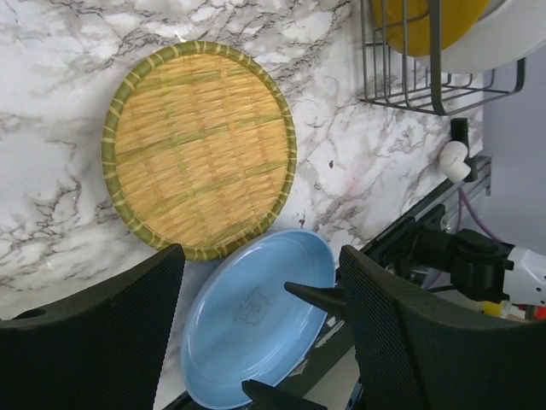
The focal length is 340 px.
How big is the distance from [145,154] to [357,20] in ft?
0.979

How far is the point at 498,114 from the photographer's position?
2.156 feet

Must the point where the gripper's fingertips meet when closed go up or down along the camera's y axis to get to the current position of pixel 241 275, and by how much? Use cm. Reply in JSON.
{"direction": "down", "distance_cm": 4.5}

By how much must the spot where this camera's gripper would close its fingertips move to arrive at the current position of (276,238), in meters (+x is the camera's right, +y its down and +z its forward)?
(0.008, 0.010, 0.177)

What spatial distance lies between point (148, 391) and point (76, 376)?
45 mm

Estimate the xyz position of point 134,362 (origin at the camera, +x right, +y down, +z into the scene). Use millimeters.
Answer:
(-42, 46, 99)

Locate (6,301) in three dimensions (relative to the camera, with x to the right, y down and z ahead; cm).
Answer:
(-18.1, 6.2, 22.3)

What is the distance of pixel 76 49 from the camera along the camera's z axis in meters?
0.222

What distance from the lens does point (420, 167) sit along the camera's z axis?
543mm

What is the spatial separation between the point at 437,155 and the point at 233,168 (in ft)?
1.369

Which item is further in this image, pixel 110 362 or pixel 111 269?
pixel 111 269

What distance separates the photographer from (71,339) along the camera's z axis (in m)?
0.069

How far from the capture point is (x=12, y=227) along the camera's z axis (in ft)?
0.713

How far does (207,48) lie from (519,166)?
0.686m

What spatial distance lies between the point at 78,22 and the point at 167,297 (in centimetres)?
20.3

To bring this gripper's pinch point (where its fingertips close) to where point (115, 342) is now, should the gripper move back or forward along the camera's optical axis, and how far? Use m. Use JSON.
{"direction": "back", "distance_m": 0.062}

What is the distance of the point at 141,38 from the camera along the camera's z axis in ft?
0.806

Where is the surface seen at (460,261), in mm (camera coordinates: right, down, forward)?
(267, 76, 478)

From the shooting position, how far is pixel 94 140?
238 mm

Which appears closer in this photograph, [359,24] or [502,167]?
[359,24]

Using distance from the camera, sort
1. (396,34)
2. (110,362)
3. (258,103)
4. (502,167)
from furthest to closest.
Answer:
(502,167)
(396,34)
(258,103)
(110,362)

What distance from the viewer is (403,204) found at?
530mm

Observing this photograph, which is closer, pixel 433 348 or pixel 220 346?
pixel 433 348

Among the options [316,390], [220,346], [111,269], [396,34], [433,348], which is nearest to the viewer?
[433,348]

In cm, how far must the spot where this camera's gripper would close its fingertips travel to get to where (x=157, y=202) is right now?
14.3

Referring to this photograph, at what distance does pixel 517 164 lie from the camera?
67.2 centimetres

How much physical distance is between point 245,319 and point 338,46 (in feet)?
1.039
